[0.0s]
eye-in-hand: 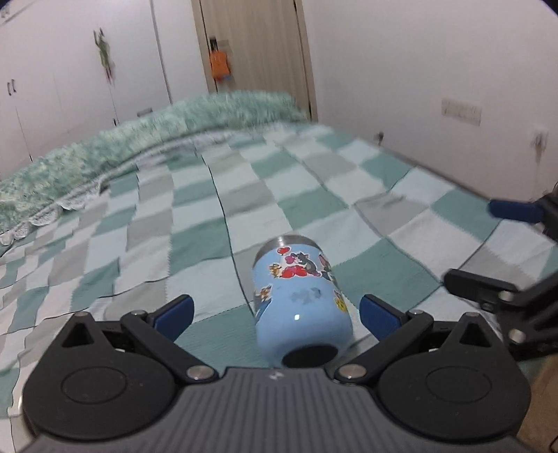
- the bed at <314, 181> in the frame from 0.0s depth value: 0.503 m.
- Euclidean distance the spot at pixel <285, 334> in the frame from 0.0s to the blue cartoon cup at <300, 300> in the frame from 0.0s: 0.028 m.
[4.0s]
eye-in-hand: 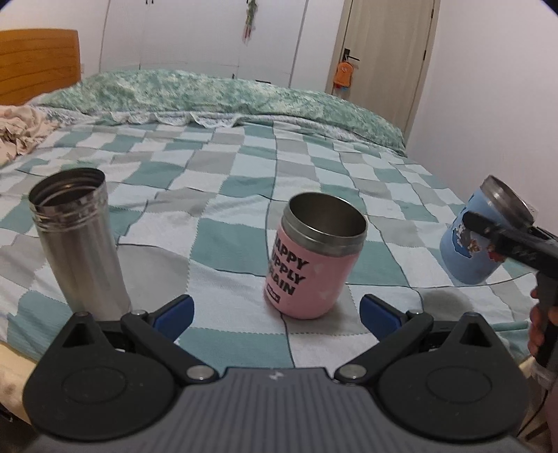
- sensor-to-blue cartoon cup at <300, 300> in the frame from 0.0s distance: 0.190 m.
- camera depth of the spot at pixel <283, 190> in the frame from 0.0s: 0.496 m.
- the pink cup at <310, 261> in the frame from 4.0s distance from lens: 0.217 m.
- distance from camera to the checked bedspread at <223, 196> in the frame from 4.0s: 0.458 m.
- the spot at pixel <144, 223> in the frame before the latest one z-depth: 0.480 m.
